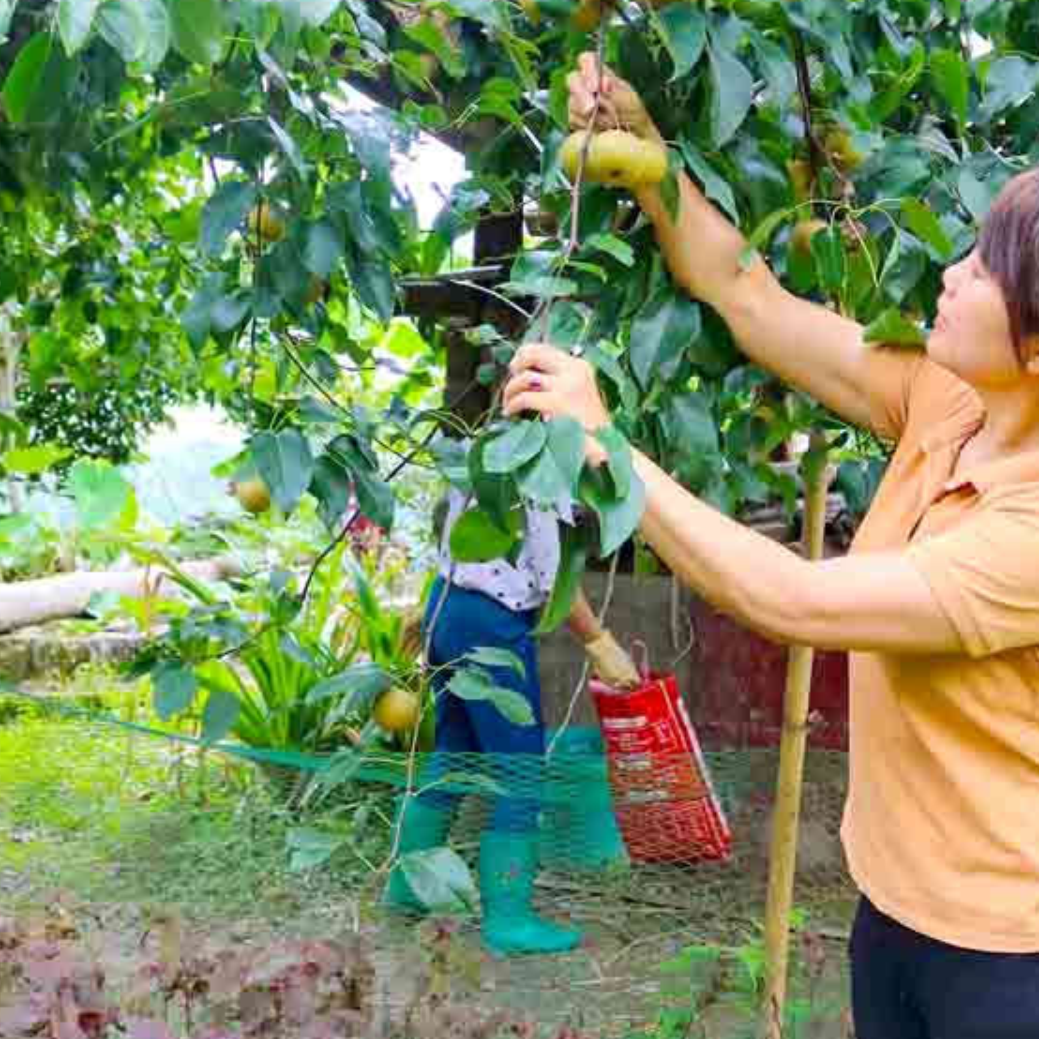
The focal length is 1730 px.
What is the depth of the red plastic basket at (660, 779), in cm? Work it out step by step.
Endpoints: (643, 676), (696, 863)
Physical size ~ 39.9 cm
Apparent size = sqrt((696 - 643)**2 + (863 - 676)**2) = 194 px
Distance = focal length * physical size / apparent size = 1730 * 39.9 / 194 = 355.8 cm
